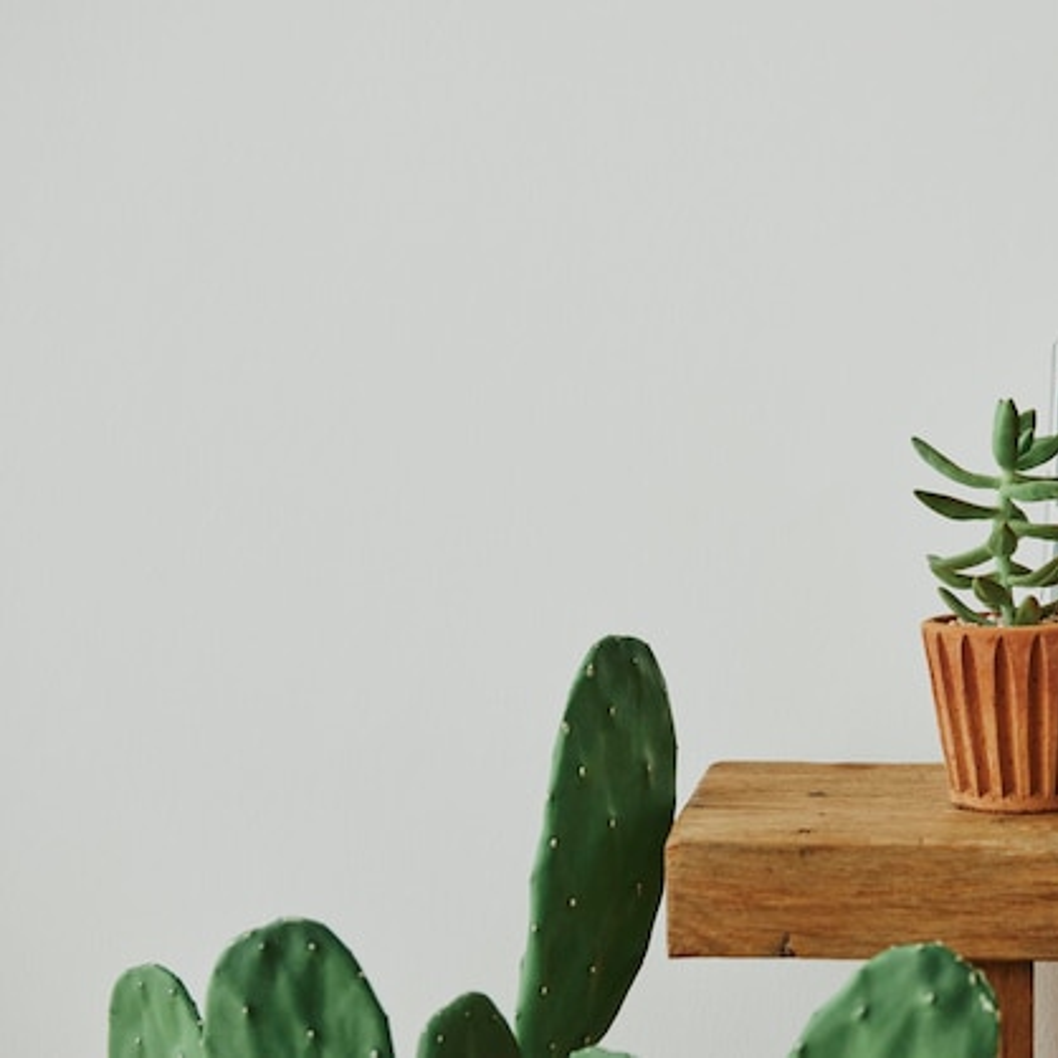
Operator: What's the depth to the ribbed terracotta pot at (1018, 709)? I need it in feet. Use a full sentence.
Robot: The ribbed terracotta pot at (1018, 709) is at a depth of 4.7 ft.
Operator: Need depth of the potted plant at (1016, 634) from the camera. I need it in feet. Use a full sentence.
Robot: In this image, the depth of the potted plant at (1016, 634) is roughly 4.7 ft.
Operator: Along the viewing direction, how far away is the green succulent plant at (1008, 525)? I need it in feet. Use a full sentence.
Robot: The camera sees the green succulent plant at (1008, 525) at a depth of 4.8 ft.
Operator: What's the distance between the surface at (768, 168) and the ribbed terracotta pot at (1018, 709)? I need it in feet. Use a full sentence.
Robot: The surface at (768, 168) and the ribbed terracotta pot at (1018, 709) sit about 1.1 ft from each other.
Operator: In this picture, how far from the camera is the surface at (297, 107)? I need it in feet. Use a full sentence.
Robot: From where the picture was taken, the surface at (297, 107) is about 5.4 ft away.
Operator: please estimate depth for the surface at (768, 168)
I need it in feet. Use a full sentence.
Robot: From the viewpoint of this photo, the surface at (768, 168) is 5.4 ft away.
